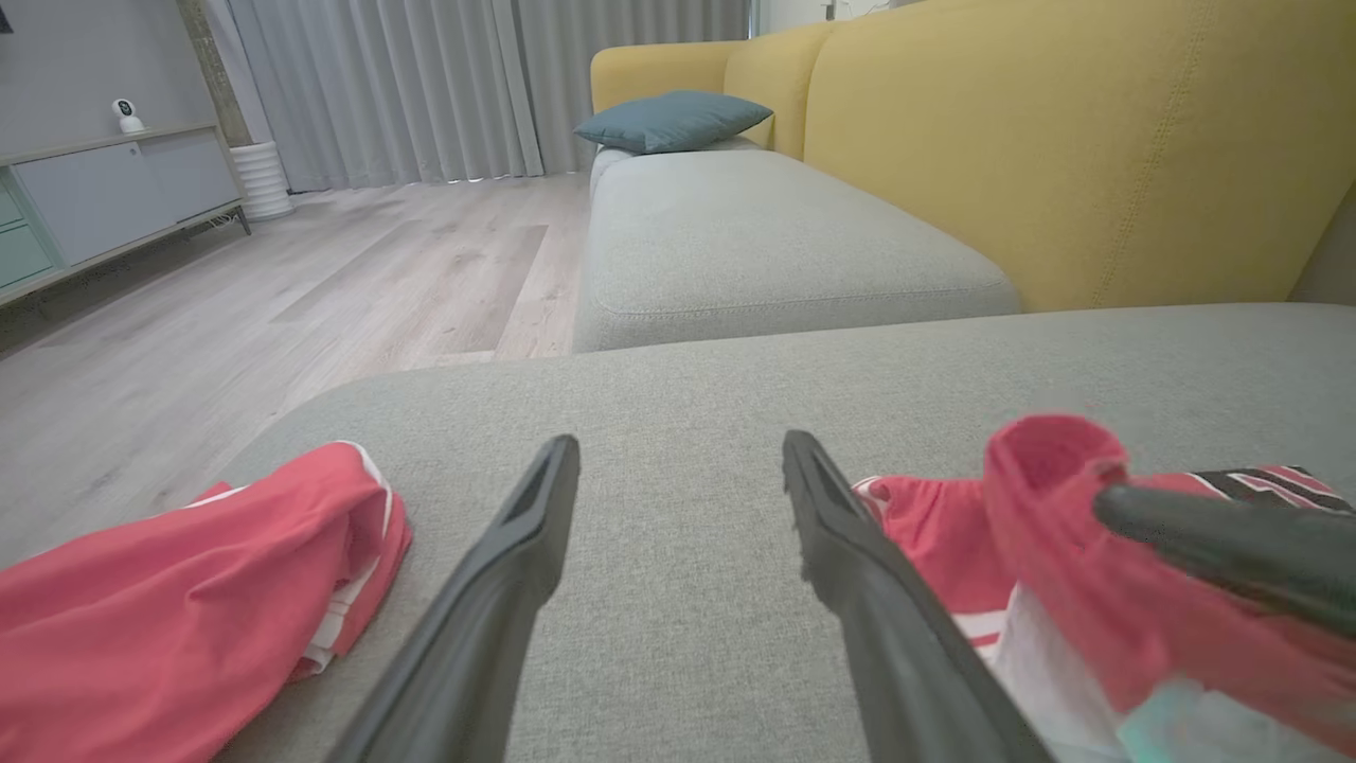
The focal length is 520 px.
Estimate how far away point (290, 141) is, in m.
3.176
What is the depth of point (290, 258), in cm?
204.3
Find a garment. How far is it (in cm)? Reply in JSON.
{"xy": [195, 605], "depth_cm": 16.6}
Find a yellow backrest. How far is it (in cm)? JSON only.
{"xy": [1113, 136], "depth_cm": 53.4}
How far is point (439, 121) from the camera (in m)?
3.206
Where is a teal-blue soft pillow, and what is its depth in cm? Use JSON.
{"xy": [680, 120], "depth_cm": 153.3}
